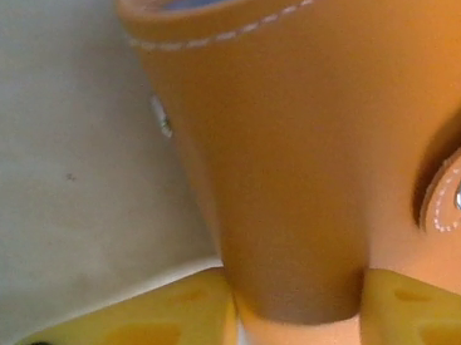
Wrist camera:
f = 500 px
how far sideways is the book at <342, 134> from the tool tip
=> 0.6 centimeters right
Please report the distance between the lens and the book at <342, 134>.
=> 7.6 centimeters
